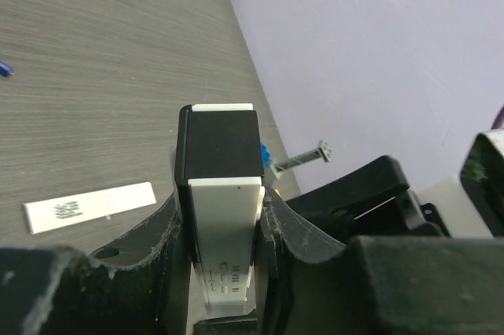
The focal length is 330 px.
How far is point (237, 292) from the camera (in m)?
0.140
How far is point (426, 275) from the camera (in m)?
0.033
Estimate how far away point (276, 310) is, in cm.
7.4
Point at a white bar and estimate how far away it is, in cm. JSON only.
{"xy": [54, 213], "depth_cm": 31.1}
